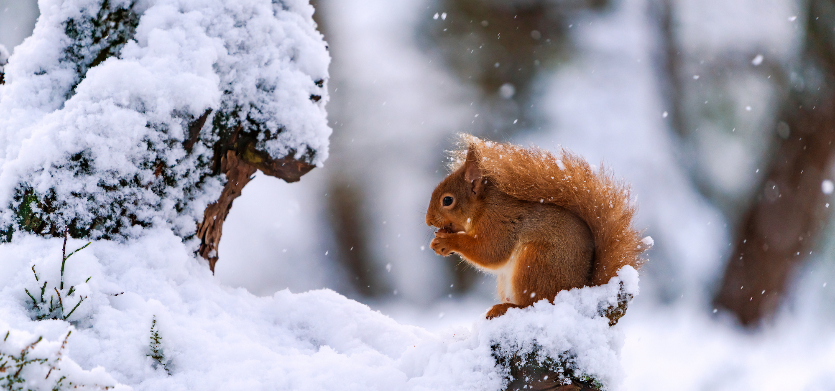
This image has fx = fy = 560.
The camera is separated from the red squirrel by 573 mm.
The real-world distance between the red squirrel located at (533, 220) and the point at (48, 151) is approximately 452 mm.
Measured from the camera, the point at (48, 151) is 486 mm away.
The range from the camera to the point at (562, 250) is 534 mm.
The z-distance from the camera to the point at (253, 17) is 609 mm.
The point at (155, 201) sits 543 mm from the camera.
